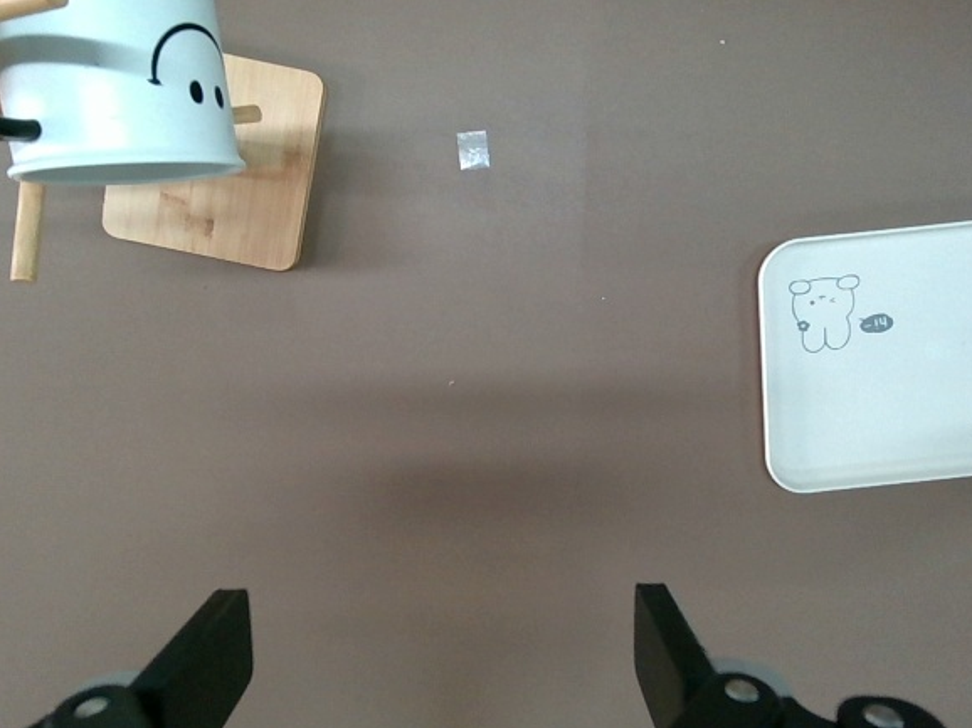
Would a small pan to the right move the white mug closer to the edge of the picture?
yes
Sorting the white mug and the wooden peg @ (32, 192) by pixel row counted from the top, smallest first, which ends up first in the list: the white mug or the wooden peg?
the white mug
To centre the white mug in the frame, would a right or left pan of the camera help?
left
